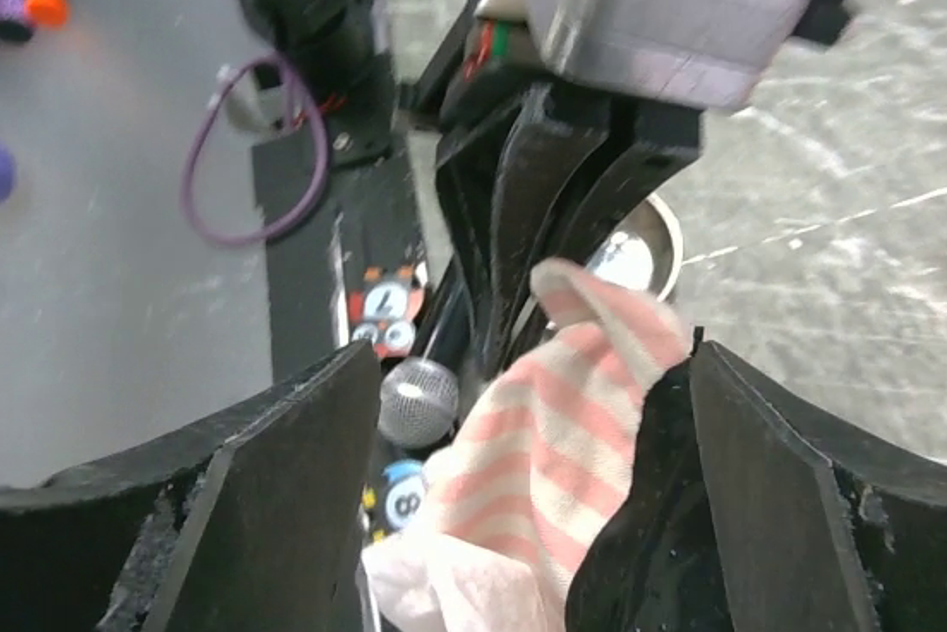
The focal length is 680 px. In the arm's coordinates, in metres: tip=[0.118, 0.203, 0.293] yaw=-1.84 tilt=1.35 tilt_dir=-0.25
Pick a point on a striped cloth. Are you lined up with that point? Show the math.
Striped cloth: pixel (536, 471)
Going straight down, the gripper lands at: (557, 410)
Offset right in the image: about -0.007 m
Offset up in the image: about -0.014 m
Image right, in the arm's axes = (cos(yaw), sin(yaw)) = (cos(-1.84), sin(-1.84)) = (-0.266, -0.964)
Image up, in the arm's axes = (-sin(yaw), cos(yaw)) = (0.964, -0.266)
Move = offset right * image right + offset up * image up = -0.007 * (-0.266, -0.964) + (-0.014) * (0.964, -0.266) = (-0.012, 0.010) m
Goal = tip + move = (0.118, 0.203) + (-0.012, 0.010) = (0.106, 0.213) m
Length of the move = sqrt((-0.012)^2 + 0.010^2) = 0.016 m
Lined up (within 0.02 m)? 0.016 < 0.02, so yes
